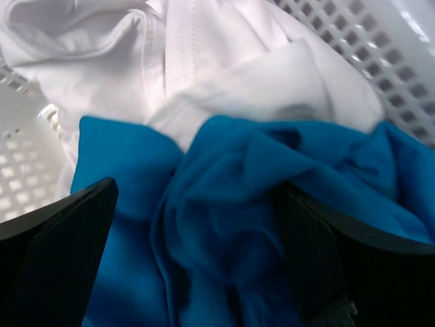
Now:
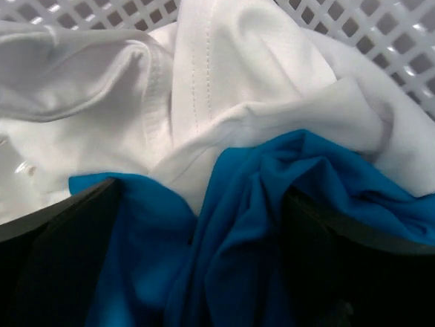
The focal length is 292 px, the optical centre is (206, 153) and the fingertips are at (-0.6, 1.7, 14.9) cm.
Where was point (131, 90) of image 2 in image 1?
[131, 47]
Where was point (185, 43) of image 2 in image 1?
[174, 11]
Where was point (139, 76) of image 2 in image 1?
[137, 37]
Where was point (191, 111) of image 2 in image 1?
[180, 67]
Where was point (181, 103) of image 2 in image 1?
[172, 60]
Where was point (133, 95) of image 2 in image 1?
[134, 52]
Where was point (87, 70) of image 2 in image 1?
[98, 28]
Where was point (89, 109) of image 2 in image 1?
[98, 58]
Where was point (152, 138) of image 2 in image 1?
[150, 90]
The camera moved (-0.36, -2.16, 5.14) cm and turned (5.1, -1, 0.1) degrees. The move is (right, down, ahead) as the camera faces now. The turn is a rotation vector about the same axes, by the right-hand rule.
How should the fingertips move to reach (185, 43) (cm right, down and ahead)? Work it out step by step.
Same point in image 1: (174, 11)
Lens distortion: small
Without the rotation = (174, 11) rotated by (-5.1, 1, -0.1) degrees = (180, 42)
Disparity in x = 180 − 185 = -5 px, too small to triangulate
Depth by eye ≈ 13.4 cm
Right of the camera = (x − centre x) × depth ÷ focal length = (185 − 206) × 13.4 ÷ 292 = -1.0 cm
Down from the camera = (y − centre y) × depth ÷ focal length = (43 − 153) × 13.4 ÷ 292 = -5.0 cm
From the fingertips = (right, down, depth) − fingertips = (-1.0, -5.0, 13.4) − (-0.6, 1.7, 14.9) = (-0.4, -6.7, -1.5) cm
Between the fingers? no
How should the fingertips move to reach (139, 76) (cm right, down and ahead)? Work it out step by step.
Same point in image 1: (137, 37)
Lens distortion: small
Without the rotation = (137, 37) rotated by (-5.1, 1, -0.1) degrees = (144, 67)
Disparity in y = 67 − 76 = -9 px, too small to triangulate
Depth by eye ≈ 14.7 cm
Right of the camera = (x − centre x) × depth ÷ focal length = (139 − 206) × 14.7 ÷ 292 = -3.4 cm
Down from the camera = (y − centre y) × depth ÷ focal length = (76 − 153) × 14.7 ÷ 292 = -3.9 cm
From the fingertips = (right, down, depth) − fingertips = (-3.4, -3.9, 14.7) − (-0.6, 1.7, 14.9) = (-2.8, -5.6, -0.2) cm
Between the fingers? no
